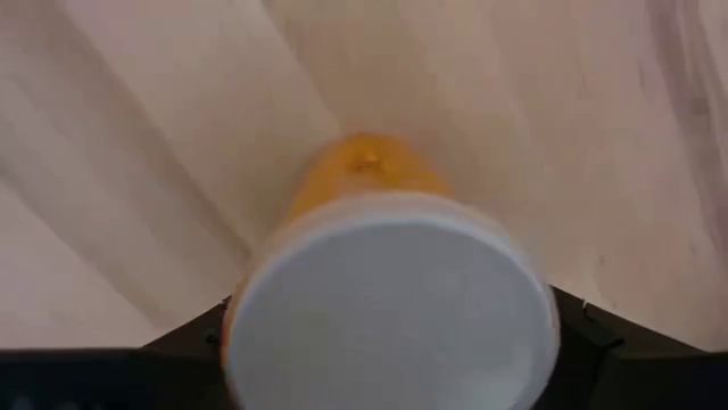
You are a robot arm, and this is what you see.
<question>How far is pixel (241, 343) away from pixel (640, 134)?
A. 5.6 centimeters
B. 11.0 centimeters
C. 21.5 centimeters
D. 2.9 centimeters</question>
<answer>B.</answer>
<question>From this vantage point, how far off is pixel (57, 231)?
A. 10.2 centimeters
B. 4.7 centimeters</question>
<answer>A.</answer>
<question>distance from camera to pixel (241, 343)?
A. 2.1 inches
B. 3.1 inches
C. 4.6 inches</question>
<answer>A.</answer>
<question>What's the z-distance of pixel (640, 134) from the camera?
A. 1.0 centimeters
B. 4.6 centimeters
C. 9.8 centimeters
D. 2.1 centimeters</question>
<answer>C.</answer>
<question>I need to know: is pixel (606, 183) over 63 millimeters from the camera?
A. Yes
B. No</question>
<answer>A.</answer>
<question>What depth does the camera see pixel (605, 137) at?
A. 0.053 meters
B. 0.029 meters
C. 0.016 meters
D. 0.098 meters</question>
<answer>D.</answer>
